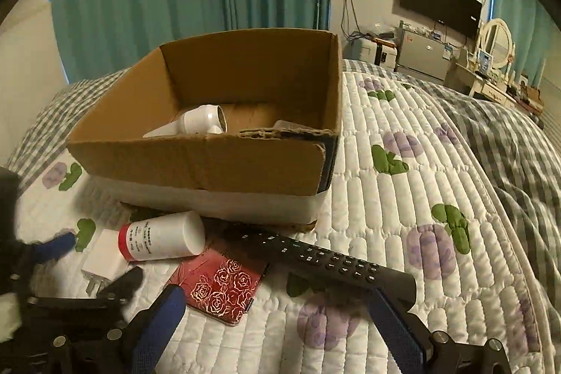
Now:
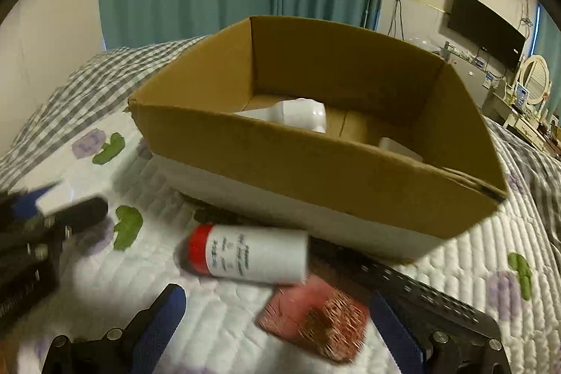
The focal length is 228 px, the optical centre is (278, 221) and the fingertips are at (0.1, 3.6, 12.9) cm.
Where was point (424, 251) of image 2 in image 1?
[306, 214]
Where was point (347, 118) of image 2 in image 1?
[255, 111]
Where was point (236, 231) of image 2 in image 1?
[144, 221]
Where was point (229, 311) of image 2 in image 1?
[147, 284]
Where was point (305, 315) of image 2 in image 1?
[197, 281]
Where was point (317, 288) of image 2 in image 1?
[212, 259]
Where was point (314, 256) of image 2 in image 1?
[212, 234]
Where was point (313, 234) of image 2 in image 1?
[207, 215]
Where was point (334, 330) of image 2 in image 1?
[221, 292]
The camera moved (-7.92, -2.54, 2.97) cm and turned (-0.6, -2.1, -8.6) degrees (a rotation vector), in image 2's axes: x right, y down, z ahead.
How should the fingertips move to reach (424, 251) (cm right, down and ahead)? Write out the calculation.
Match in image 1: (306, 214)
Lens distortion: too large to triangulate
Estimated depth ≈ 13.5 cm
Right of the camera ≈ 10.2 cm
Down from the camera ≈ 2.1 cm
Offset = (right, down, depth) - fingertips = (10.2, 2.1, 13.5) - (0.1, 3.6, 12.9) = (10.1, -1.5, 0.6) cm
If I closed now, would that point be between the fingertips? no
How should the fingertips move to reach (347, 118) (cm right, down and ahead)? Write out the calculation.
Match in image 1: (255, 111)
Lens distortion: too large to triangulate
Estimated depth ≈ 23.9 cm
Right of the camera ≈ 8.0 cm
Down from the camera ≈ -12.1 cm
Offset = (right, down, depth) - fingertips = (8.0, -12.1, 23.9) - (0.1, 3.6, 12.9) = (7.9, -15.7, 11.0) cm
If I closed now, would that point be between the fingertips? no
